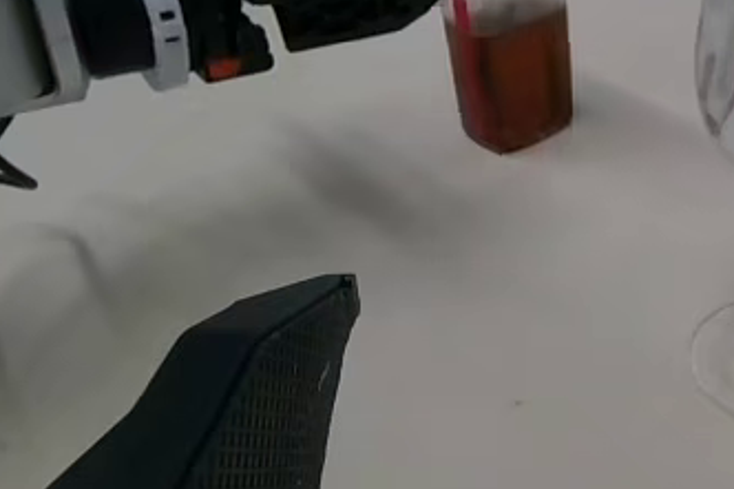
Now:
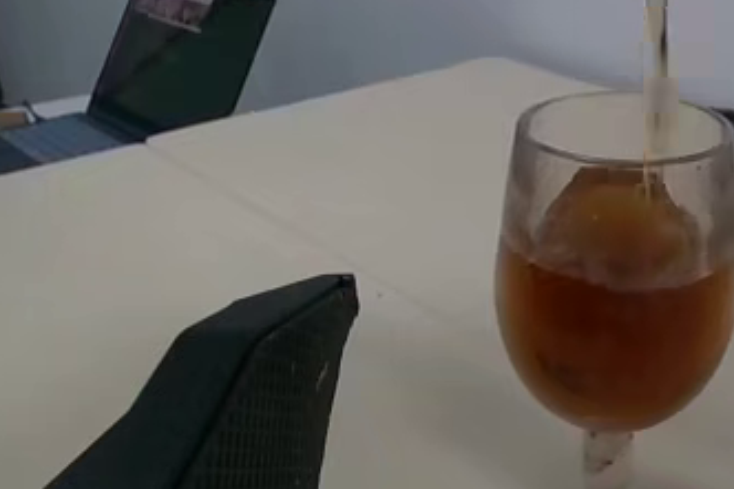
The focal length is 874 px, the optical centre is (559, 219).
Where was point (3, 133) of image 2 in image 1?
out of view
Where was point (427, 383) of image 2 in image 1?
[612, 166]
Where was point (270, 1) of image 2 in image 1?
out of view
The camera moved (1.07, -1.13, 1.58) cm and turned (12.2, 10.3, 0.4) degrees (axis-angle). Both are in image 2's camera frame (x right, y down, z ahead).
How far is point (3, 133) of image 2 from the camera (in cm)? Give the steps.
Match in image 1: out of view, so can't triangulate
Depth by eye ≈ 94.7 cm
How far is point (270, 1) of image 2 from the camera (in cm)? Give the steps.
Match in image 1: out of view, so can't triangulate
Depth by eye ≈ 91.0 cm
